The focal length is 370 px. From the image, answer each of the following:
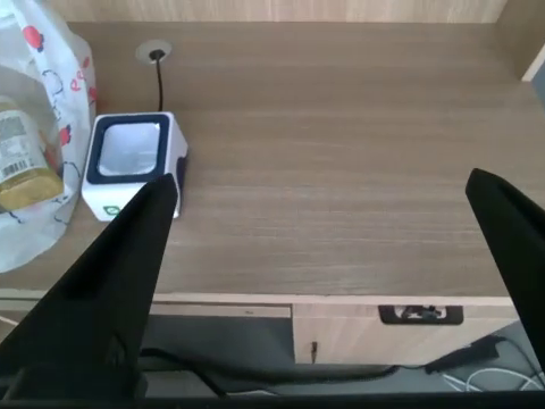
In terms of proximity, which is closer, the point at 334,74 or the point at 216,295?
the point at 216,295

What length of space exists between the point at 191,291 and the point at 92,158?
0.594ft

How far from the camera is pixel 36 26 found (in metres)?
0.452

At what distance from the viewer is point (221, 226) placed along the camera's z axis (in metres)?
0.432

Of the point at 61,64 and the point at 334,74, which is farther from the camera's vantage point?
the point at 334,74

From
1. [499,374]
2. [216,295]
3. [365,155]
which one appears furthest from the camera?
[499,374]

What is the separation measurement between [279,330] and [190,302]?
72.2 cm

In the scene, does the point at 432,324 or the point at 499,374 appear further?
the point at 499,374

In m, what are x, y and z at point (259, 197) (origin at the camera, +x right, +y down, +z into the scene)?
(-0.015, -0.009, 0.450)

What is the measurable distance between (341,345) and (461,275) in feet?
1.251

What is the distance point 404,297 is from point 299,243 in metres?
0.125

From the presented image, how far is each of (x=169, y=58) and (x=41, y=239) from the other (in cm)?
33.7

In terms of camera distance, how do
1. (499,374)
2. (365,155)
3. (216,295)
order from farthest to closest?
(499,374) > (365,155) > (216,295)

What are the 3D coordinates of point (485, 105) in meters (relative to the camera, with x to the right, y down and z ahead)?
(0.307, -0.143, 0.519)

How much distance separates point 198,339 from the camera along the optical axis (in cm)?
106.7

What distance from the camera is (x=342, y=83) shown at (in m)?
0.551

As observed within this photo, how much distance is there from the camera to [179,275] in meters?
0.403

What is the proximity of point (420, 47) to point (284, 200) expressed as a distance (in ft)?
1.208

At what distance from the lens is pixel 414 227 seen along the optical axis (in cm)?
42.2

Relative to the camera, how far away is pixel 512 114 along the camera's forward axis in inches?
20.08

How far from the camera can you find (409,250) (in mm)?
408

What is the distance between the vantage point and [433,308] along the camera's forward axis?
42.2 centimetres

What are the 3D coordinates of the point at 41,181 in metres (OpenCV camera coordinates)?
(-0.249, -0.025, 0.413)
